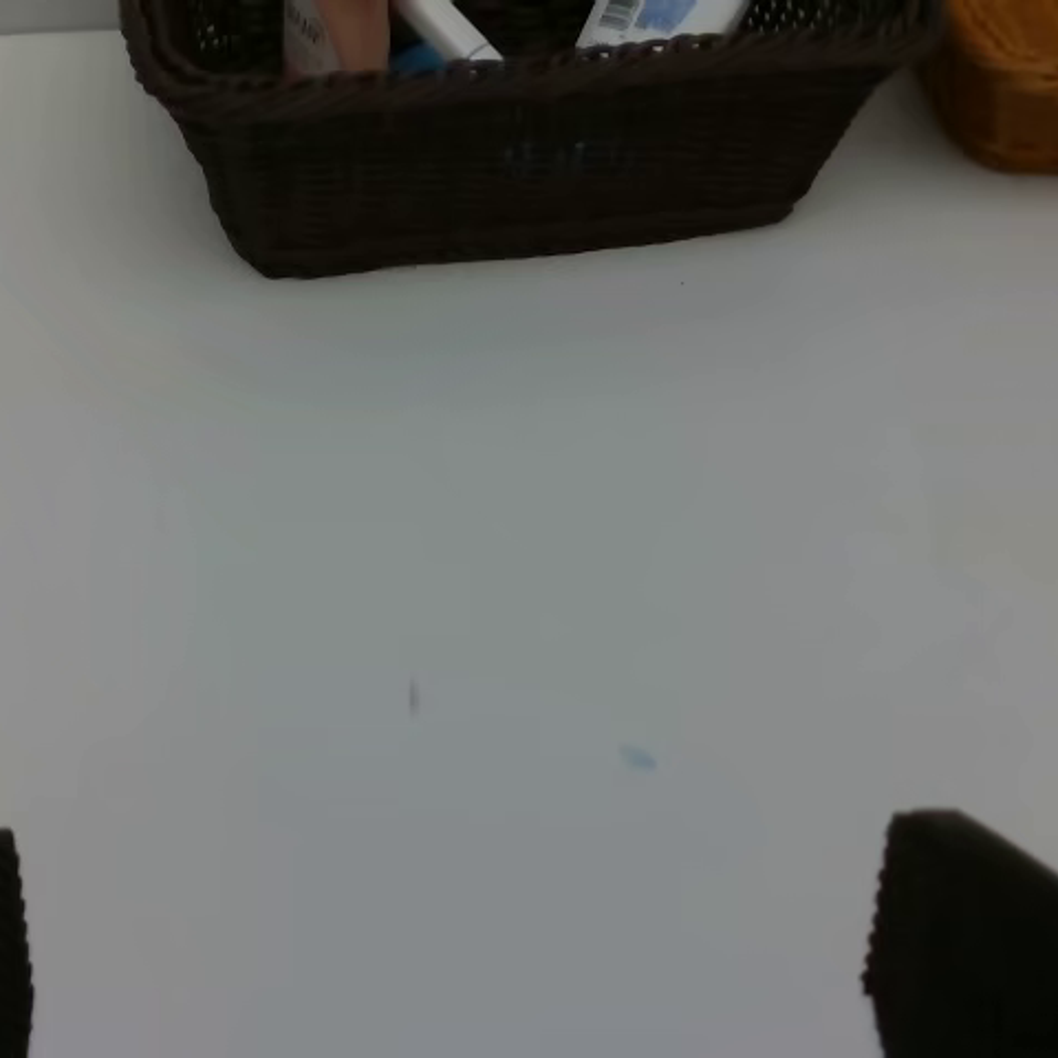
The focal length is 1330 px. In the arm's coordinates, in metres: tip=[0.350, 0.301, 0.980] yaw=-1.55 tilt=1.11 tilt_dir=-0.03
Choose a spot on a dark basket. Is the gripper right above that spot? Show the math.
Dark basket: pixel (510, 164)
Going straight down, the gripper lands: below the image
Gap right in the image: about 0.049 m
Gap up in the image: about 0.342 m
Image right, in the arm's axes = (cos(yaw), sin(yaw)) = (cos(-1.55), sin(-1.55)) = (0.021, -1.000)
Image up, in the arm's axes = (-sin(yaw), cos(yaw)) = (1.000, 0.021)
Move = gap right * image right + gap up * image up = 0.049 * (0.021, -1.000) + 0.342 * (1.000, 0.021) = (0.343, -0.042) m
Target = tip + move = (0.350, 0.301) + (0.343, -0.042) = (0.693, 0.259) m
Distance to move = sqrt(0.343^2 + (-0.042)^2) = 0.346 m
Lined up (within 0.02 m)? 0.346 >= 0.02, so no
